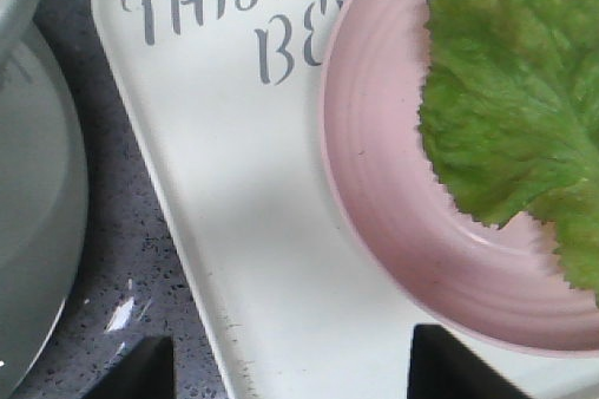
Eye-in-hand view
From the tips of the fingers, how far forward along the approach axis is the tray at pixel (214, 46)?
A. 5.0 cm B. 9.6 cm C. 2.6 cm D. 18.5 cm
D.
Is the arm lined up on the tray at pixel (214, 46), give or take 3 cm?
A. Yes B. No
B.
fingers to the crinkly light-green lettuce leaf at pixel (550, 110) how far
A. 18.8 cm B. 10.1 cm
A.
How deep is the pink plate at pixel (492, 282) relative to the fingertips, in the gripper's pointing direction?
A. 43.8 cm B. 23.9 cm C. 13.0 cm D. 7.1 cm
C.
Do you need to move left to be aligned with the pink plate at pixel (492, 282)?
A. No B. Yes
A.
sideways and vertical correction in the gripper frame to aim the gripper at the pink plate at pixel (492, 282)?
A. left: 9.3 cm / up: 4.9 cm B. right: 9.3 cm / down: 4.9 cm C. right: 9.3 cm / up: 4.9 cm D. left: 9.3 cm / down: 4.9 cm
B.
